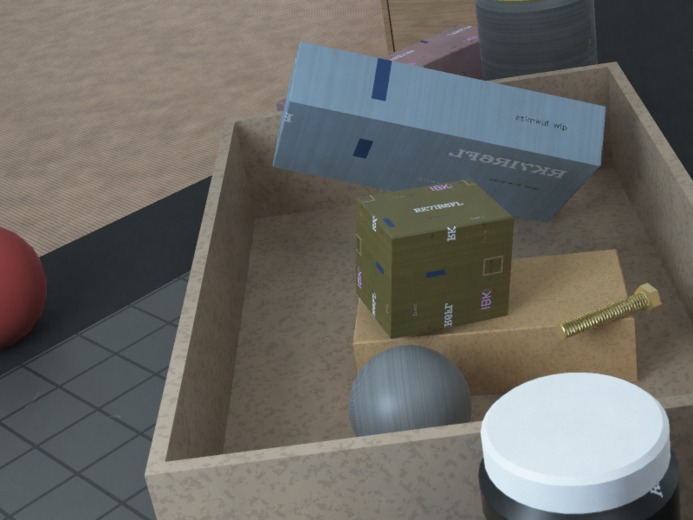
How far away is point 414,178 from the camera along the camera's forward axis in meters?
0.725

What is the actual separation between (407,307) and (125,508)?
0.540 feet

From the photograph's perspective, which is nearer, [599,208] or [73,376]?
[73,376]

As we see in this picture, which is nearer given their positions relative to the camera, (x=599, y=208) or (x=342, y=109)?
(x=342, y=109)

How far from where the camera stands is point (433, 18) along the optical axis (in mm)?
2345

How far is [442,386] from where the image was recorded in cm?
53.4

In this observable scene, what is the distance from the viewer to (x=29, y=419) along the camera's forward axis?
0.654m

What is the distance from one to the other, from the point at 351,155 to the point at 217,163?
0.087m

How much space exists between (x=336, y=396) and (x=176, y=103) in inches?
93.37

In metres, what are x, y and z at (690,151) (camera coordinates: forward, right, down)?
(0.827, 0.236, -0.075)

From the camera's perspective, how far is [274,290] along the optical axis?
73.4cm

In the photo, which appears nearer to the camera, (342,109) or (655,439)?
(655,439)

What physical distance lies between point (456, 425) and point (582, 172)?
0.260 m

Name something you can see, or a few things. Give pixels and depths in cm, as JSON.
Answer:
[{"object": "box", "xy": [433, 256], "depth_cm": 56.4}, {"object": "bolt", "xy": [612, 312], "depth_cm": 57.2}]

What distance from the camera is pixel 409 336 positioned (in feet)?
1.945

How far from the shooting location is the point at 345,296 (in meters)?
0.714

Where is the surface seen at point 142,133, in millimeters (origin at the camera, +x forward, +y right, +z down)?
(2772, -469, -292)

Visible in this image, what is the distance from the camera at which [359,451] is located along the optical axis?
1.517 feet
